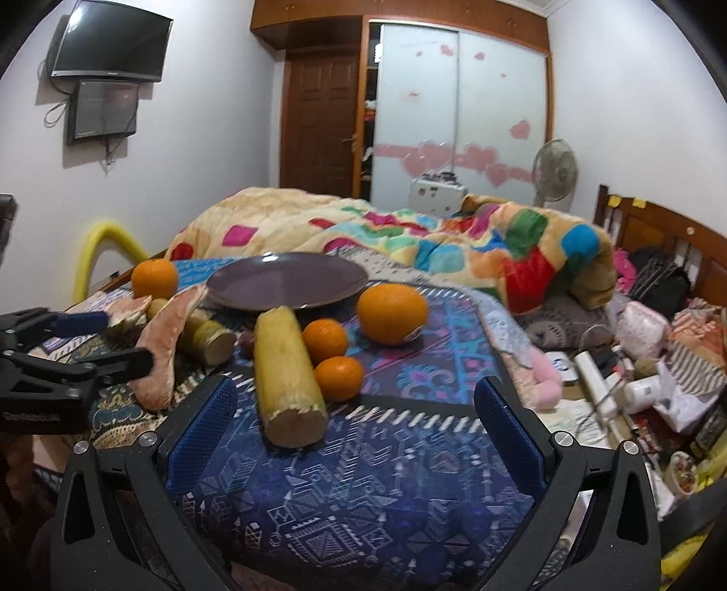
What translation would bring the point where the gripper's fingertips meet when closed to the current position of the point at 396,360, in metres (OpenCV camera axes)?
(0.032, 0.011, 0.093)

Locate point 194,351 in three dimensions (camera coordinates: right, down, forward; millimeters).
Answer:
(-122, 38, 186)

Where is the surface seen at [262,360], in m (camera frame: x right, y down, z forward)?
(-0.057, 0.036, 0.166)

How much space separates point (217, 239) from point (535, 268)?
793 mm

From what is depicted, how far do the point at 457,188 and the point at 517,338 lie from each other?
1.38 meters

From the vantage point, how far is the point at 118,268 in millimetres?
1034

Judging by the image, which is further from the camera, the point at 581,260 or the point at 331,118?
the point at 331,118

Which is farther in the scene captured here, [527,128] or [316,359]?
[527,128]

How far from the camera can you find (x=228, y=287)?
0.31m

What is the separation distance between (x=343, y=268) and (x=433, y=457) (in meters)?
0.27

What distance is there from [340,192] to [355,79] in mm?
1195

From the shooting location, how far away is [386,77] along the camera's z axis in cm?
161.7

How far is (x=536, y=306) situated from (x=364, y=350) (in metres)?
0.48

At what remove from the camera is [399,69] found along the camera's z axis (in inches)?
61.65

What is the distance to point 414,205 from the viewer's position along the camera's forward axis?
1.71 meters

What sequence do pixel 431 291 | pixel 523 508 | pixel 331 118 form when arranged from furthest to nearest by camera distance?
pixel 331 118
pixel 431 291
pixel 523 508

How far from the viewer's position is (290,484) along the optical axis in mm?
117

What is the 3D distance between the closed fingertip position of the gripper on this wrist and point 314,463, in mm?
55

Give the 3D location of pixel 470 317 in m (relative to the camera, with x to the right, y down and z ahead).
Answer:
(0.124, 0.017, 0.287)

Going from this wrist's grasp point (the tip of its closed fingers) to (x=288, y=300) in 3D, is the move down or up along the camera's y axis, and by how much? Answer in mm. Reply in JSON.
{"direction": "up", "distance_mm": 38}

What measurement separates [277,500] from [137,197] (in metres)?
1.59

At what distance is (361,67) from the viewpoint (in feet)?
5.17

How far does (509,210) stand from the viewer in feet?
2.34

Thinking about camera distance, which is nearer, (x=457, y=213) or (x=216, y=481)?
(x=216, y=481)

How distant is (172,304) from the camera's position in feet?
0.59

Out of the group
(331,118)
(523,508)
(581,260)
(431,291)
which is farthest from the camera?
(331,118)

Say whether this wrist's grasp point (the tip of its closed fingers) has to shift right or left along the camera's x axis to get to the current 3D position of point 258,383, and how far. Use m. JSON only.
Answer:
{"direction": "left", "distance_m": 0.059}
